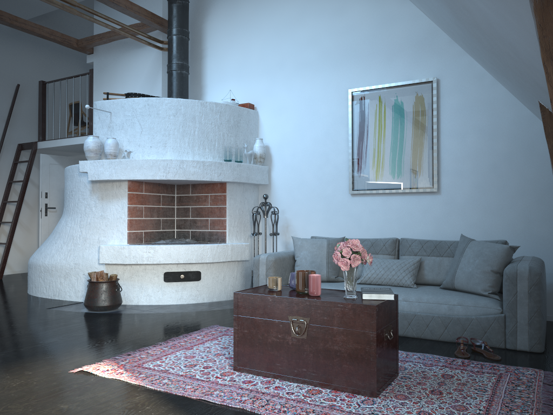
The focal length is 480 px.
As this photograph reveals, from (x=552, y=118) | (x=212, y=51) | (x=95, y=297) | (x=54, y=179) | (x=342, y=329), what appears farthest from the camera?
(x=54, y=179)

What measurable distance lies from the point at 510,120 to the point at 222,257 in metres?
3.30

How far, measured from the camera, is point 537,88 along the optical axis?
3.40m

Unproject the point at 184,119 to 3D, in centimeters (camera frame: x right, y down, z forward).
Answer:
(-104, -99, 543)

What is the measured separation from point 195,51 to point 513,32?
4780 mm

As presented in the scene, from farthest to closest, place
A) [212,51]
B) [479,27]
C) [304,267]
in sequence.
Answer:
[212,51], [304,267], [479,27]

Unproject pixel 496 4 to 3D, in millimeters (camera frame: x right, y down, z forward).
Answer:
(1136, -1052, 2478)

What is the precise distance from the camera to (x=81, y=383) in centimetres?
275

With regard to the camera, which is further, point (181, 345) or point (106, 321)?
point (106, 321)

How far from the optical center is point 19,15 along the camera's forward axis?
25.5 ft

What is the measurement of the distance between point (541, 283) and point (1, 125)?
8.21m

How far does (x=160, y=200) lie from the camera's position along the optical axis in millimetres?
5742

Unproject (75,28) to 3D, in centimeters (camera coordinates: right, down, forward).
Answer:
(-374, -334, 893)

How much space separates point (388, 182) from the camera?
519cm

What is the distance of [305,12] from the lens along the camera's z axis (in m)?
5.77

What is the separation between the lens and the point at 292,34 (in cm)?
586

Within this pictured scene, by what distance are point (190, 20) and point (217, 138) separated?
2156 millimetres

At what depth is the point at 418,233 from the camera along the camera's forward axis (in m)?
5.05

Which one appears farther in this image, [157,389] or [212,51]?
[212,51]

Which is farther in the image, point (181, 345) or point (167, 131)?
point (167, 131)

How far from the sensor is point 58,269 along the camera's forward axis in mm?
5612

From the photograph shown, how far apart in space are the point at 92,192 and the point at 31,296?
1.54 metres

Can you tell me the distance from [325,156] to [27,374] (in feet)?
12.4
